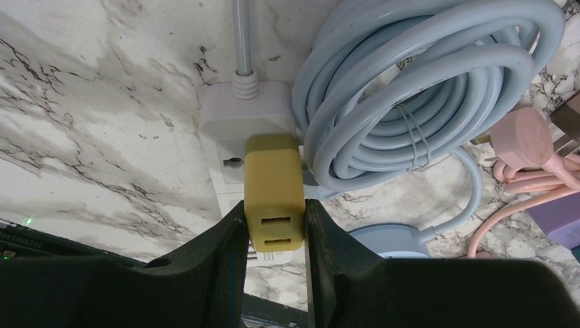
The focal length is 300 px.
Input: Which way should the wrist shift in the image, right or left, to go from hovering above the round blue socket hub to hovering above the white power strip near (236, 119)?
A. left B. right
Output: A
Input: Would the round blue socket hub lead if the round blue socket hub and the white power strip got reeled in toward the camera together?
A. no B. yes
Output: A
Input: To nest the round blue socket hub onto the white power strip, which horizontal direction must the round blue socket hub move as the camera sees it: left or right?
A. right B. left
Output: B
Input: Suppose the image is mirrored top-to-bottom; is the round blue socket hub then positioned higher in it than the white power strip?
A. no B. yes
Output: B
